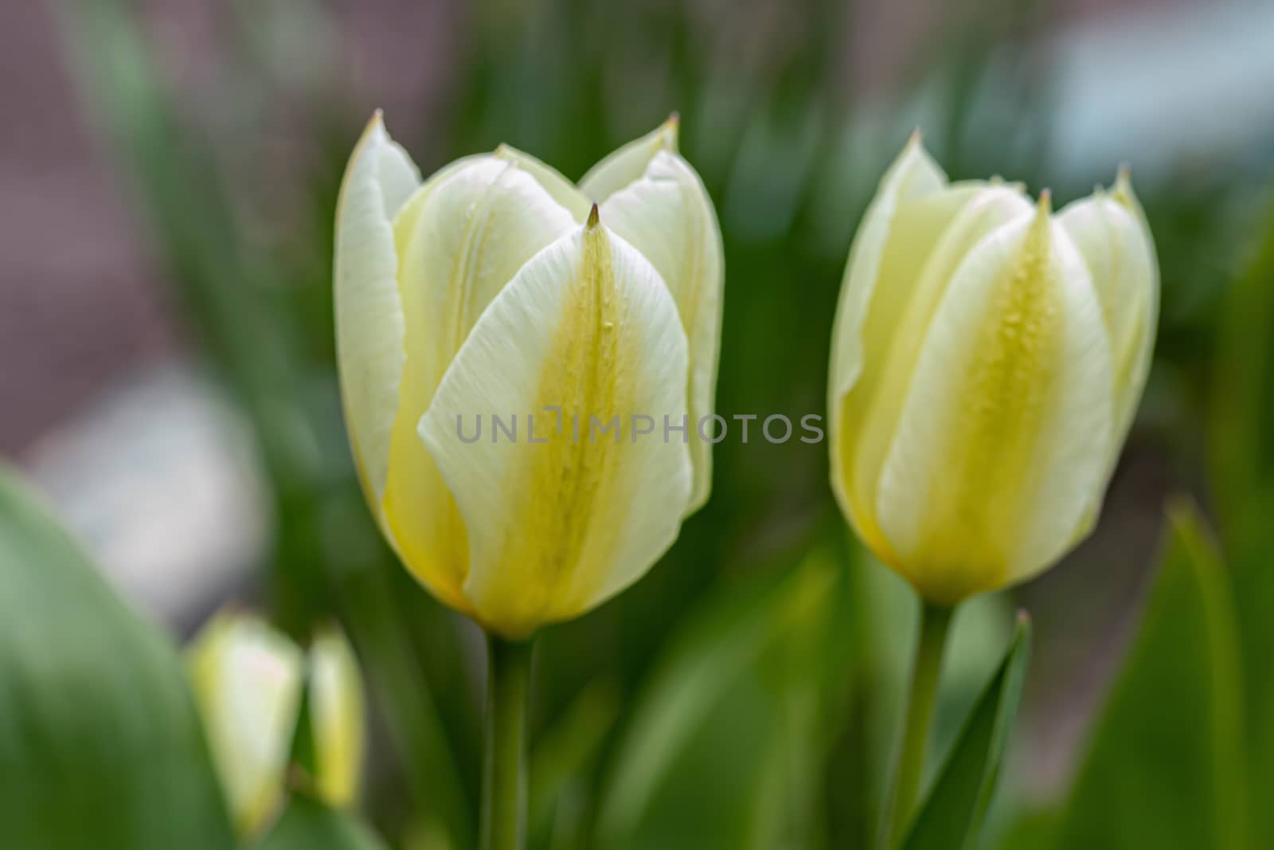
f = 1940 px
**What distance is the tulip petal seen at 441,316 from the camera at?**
9.4 in.

